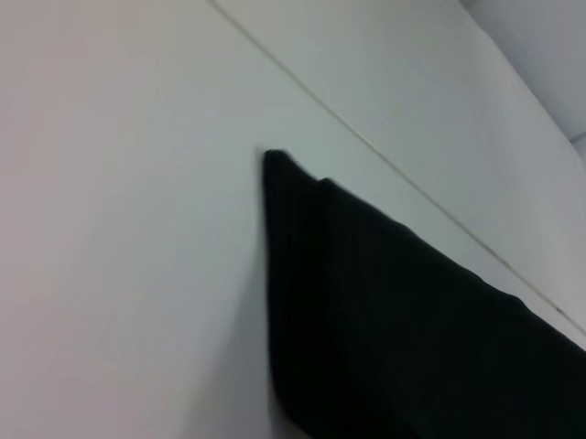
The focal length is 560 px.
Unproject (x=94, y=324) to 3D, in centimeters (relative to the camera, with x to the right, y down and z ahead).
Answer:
(-5.7, 3.0, 16.7)

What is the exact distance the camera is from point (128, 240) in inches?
7.46

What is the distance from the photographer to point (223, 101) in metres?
0.268

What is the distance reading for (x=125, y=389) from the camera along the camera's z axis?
166 mm

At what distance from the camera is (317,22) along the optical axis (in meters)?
0.396

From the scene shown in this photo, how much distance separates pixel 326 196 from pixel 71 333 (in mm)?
159

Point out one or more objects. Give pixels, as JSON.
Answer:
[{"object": "shirt", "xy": [404, 329]}]

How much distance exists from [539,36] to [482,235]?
646 millimetres

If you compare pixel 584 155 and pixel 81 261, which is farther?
pixel 584 155

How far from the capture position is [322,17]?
0.407 metres

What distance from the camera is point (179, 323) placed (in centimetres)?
19.1

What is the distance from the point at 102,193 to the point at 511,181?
52.4 cm

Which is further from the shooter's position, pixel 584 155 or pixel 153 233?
pixel 584 155

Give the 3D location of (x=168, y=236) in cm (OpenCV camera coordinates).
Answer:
(-4.3, 0.5, 20.4)

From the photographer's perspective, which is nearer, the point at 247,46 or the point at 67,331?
the point at 67,331

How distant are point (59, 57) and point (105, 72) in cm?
1.9

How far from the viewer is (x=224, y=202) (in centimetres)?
23.7

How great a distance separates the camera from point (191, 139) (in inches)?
9.39
